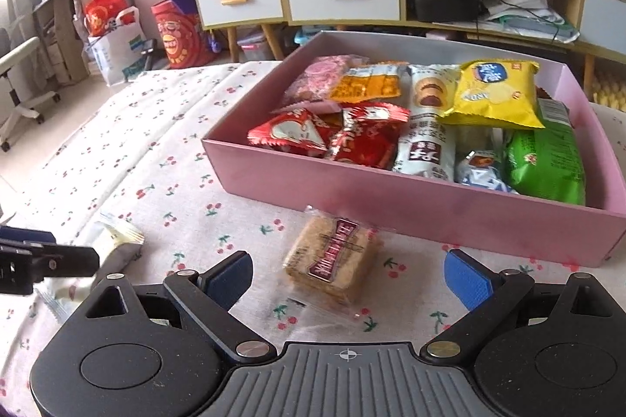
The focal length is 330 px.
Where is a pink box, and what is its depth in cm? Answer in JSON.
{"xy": [521, 226], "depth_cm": 14.3}
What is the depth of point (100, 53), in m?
1.213
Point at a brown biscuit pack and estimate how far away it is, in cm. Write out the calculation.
Pixel: (332, 255)
Edges: (296, 240), (368, 270)
Span in pixels = sqrt((368 - 296)^2 + (270 - 240)^2) = 78 px
Physical span ≈ 3.7 cm
Depth = focal length * physical span / span in pixels = 330 * 3.7 / 78 = 15.7 cm
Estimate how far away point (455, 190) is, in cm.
14.2
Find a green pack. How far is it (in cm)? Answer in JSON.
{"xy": [543, 159], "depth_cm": 15.3}
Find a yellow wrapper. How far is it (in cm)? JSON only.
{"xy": [495, 94], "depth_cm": 17.7}
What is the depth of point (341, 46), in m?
0.309
